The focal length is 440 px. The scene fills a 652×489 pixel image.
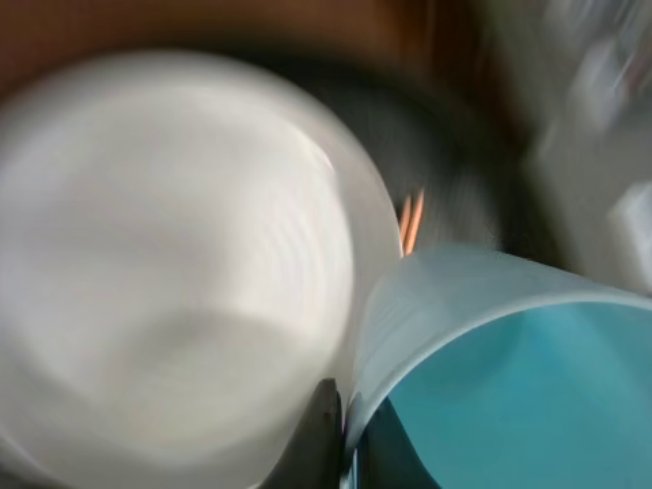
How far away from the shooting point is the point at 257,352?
21.9cm

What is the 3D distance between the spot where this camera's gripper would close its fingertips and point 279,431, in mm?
143

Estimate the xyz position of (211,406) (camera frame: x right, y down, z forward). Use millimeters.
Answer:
(-54, 77, 212)

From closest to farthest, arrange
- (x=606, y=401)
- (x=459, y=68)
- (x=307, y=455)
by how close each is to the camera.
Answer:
(x=307, y=455)
(x=606, y=401)
(x=459, y=68)

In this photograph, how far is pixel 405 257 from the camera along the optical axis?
0.785 feet

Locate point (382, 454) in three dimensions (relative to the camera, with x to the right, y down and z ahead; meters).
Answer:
(0.008, 0.030, 0.062)

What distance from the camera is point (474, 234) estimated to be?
259 millimetres

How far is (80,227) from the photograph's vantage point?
0.193m

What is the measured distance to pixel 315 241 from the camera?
8.91 inches

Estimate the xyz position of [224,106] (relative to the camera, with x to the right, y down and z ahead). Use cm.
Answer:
(-4.6, -6.3, 20.5)

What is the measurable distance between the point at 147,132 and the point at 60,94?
0.034 m

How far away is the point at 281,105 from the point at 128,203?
83mm

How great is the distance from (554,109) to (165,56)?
7.91 inches

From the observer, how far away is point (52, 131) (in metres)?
0.180

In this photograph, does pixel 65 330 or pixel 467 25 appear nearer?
pixel 65 330

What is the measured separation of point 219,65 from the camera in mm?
204

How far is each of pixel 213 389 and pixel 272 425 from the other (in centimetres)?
3.5

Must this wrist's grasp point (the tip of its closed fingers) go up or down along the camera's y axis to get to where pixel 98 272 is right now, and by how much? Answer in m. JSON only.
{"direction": "up", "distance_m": 0.022}

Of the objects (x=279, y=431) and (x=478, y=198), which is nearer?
(x=279, y=431)

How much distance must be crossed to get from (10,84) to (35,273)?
0.256ft

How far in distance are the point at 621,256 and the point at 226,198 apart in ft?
0.713

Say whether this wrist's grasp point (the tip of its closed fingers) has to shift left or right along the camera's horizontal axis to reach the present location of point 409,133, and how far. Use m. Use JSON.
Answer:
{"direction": "right", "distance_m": 0.041}

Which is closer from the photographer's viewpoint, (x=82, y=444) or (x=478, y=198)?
(x=82, y=444)

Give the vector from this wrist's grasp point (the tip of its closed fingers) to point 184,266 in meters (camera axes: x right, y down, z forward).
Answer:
(-0.070, -0.024, 0.111)

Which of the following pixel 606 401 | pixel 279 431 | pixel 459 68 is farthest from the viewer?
pixel 459 68

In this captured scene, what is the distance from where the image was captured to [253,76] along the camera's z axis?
0.694 ft

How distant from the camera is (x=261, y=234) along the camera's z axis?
0.218 m
